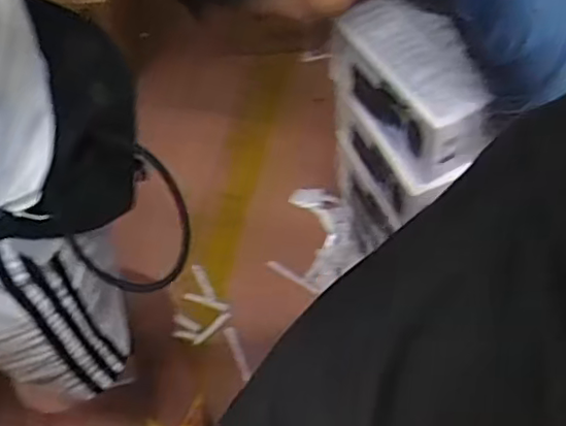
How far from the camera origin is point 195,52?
5.561ft

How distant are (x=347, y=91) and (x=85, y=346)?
1.805 ft

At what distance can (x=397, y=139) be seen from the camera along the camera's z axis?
893 millimetres

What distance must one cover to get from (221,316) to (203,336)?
0.054 meters

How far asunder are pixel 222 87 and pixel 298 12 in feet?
3.088

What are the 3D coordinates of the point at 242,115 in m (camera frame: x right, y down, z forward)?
(-0.100, -0.244, 1.652)

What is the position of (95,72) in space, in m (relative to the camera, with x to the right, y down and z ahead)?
(-0.144, -0.108, 0.513)

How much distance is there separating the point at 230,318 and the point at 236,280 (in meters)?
0.079

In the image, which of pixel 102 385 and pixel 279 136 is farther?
pixel 279 136

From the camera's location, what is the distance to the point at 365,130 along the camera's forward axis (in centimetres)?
96.8

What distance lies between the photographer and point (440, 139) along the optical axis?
2.642ft

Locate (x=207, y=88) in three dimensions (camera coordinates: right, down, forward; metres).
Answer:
(-0.188, -0.311, 1.657)

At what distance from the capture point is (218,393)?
1212 millimetres

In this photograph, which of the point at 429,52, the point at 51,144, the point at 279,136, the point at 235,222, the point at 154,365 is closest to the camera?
the point at 51,144

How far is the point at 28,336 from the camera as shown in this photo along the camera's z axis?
1.743 feet

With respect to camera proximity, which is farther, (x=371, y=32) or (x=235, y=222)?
(x=235, y=222)

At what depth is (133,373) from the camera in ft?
3.827

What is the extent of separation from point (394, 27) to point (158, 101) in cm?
85.2

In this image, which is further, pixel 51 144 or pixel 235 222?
pixel 235 222

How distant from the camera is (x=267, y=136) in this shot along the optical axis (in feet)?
5.414

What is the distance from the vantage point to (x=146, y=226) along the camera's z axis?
0.952 meters

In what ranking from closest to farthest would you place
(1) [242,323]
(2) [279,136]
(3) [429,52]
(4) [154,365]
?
(3) [429,52]
(4) [154,365]
(1) [242,323]
(2) [279,136]

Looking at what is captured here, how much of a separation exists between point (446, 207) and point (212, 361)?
3.258 feet
